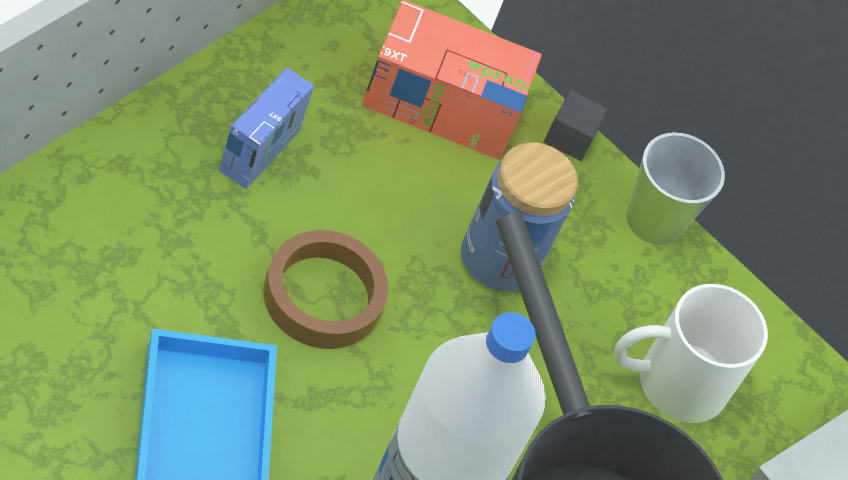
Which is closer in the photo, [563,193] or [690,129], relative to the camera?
[563,193]

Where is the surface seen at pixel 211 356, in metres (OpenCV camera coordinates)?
(-0.169, 0.093, 1.787)

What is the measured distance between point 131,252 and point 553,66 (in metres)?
0.821

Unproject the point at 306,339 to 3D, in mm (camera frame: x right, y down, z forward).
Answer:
(-95, 80, 1811)

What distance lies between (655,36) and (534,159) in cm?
60.7

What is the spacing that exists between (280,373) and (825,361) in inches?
18.79

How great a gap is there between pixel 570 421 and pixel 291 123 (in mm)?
361

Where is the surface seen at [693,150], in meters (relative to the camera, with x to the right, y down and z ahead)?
(0.231, -0.077, 1.931)

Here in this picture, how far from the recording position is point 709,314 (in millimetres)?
1862

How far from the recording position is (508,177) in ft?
5.884

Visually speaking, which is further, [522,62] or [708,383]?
[522,62]

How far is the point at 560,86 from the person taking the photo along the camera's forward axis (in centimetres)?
253.3

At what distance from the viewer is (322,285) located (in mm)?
1852

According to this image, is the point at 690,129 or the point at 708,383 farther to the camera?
the point at 690,129

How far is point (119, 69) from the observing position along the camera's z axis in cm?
186.3

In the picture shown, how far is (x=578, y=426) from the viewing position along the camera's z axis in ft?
5.745

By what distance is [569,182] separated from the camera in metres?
1.805

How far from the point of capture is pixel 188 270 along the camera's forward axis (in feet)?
6.005

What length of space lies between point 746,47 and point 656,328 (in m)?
0.568

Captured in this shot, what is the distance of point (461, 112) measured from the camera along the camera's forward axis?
193.1cm

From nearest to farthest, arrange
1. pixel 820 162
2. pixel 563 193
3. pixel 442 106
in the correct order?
pixel 563 193
pixel 442 106
pixel 820 162

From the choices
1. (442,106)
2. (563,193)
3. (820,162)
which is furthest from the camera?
(820,162)

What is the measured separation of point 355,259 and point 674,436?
12.03 inches
